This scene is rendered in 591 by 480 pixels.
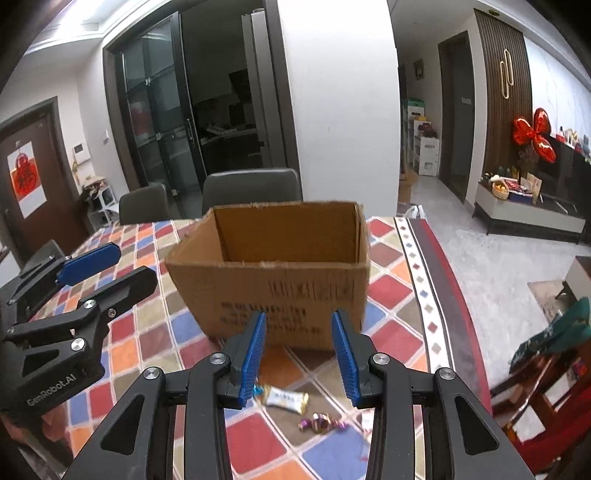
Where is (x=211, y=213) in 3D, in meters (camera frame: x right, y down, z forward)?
(-0.139, -0.065, 0.342)

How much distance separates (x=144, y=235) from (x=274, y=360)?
2.200 ft

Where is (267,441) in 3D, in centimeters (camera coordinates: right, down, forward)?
(-3.6, 21.3, 19.3)

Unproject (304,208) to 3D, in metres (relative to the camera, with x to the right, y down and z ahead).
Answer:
(0.007, -0.065, 0.320)

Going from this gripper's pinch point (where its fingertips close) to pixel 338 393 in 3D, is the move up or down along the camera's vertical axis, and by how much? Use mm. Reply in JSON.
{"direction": "down", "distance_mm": 132}

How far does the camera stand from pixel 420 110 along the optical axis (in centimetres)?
279.6

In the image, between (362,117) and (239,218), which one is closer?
(239,218)

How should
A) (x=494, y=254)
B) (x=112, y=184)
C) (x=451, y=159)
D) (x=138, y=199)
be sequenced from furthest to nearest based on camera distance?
(x=451, y=159)
(x=112, y=184)
(x=494, y=254)
(x=138, y=199)

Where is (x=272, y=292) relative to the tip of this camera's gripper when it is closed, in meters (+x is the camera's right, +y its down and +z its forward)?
(-0.028, 0.001, 0.094)

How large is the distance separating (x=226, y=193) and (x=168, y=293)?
0.421 metres

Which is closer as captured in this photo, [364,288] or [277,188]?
[364,288]

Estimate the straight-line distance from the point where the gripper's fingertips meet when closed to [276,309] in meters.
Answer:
0.115

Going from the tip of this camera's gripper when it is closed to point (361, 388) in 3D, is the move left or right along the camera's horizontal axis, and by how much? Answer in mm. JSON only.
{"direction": "right", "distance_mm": 20}

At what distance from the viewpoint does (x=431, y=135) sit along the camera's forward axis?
259.9 cm

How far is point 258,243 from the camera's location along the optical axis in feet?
1.214

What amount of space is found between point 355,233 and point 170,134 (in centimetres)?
171.3

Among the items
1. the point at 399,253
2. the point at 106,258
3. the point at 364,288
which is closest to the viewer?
the point at 106,258

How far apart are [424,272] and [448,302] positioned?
0.083 m

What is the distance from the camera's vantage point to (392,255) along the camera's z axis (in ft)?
1.425

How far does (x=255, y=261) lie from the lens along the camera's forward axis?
1.293 ft

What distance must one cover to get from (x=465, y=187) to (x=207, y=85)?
154.76 inches

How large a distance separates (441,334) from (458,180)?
2.917m

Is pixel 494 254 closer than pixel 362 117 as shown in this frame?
No

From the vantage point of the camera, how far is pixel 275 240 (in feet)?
1.184

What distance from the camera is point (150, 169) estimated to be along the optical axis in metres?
1.552

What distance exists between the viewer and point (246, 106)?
114.83 inches

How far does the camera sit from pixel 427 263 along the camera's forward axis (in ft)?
1.308
